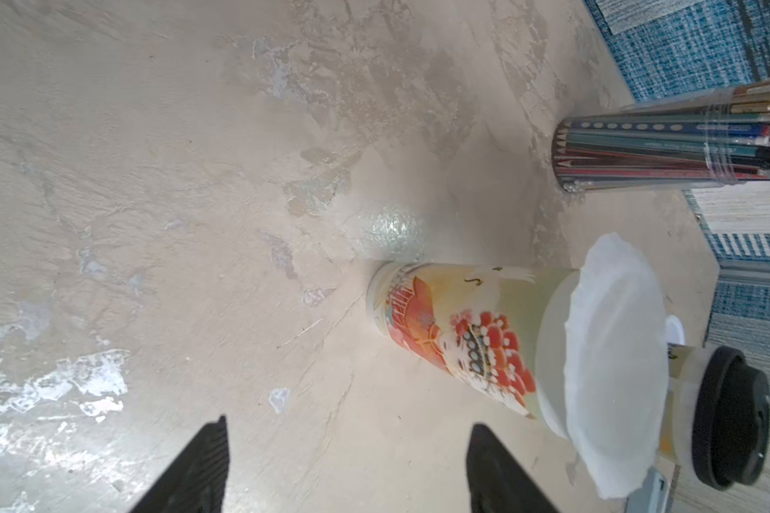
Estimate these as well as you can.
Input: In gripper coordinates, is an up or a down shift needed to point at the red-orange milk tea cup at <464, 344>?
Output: down
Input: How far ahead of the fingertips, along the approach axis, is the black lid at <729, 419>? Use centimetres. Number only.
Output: 10.8
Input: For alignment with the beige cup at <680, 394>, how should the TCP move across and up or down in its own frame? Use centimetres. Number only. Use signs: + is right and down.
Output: [22.0, 12.7]
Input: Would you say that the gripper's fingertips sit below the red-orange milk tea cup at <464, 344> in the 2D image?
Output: Yes
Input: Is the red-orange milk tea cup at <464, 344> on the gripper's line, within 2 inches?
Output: No
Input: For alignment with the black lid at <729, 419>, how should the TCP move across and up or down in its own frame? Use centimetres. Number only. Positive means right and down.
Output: [23.9, 12.8]
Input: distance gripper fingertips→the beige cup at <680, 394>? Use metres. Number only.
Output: 0.283
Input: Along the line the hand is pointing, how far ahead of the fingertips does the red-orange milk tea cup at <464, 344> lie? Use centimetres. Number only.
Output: 10.7
